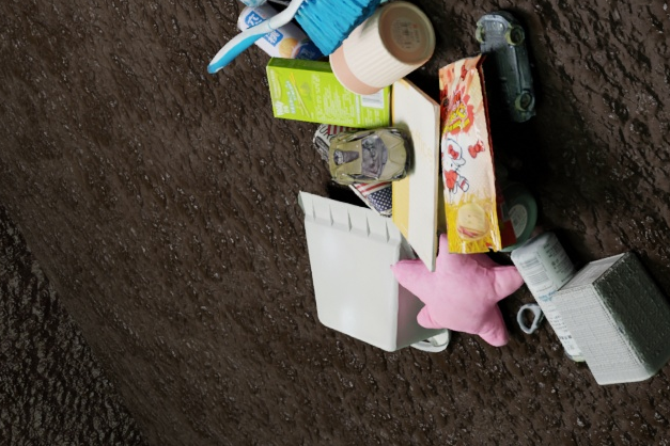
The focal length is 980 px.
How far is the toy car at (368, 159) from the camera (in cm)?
121.3
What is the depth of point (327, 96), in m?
1.22
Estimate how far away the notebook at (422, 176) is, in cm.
116.8
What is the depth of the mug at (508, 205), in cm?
114.1
